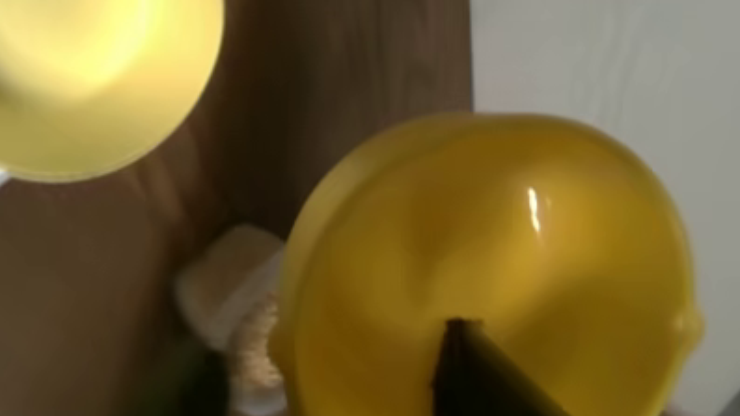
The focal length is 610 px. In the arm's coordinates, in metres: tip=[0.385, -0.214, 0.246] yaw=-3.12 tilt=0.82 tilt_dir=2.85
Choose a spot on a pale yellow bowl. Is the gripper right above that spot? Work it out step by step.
Pale yellow bowl: at (69, 8)
Where the gripper would land: (323, 364)
Gap right in the image: about 0.055 m, ignoring height (the point only appears left of the landing spot because of the viewpoint)
Gap up in the image: about -0.031 m, ignoring height (the point only appears above the landing spot because of the viewpoint)
Image right, in the arm's axes = (cos(yaw), sin(yaw)) = (cos(-3.12), sin(-3.12)) = (-1.000, -0.022)
Image up, in the arm's axes = (-sin(yaw), cos(yaw)) = (0.022, -1.000)
Move = gap right * image right + gap up * image up = 0.055 * (-1.000, -0.022) + (-0.031) * (0.022, -1.000) = (-0.056, 0.030) m
Goal = tip + move = (0.385, -0.214) + (-0.056, 0.030) = (0.329, -0.184) m
Length of the move = sqrt((-0.056)^2 + 0.030^2) = 0.064 m
Lined up (within 0.02 m)? 0.064 >= 0.02, so no
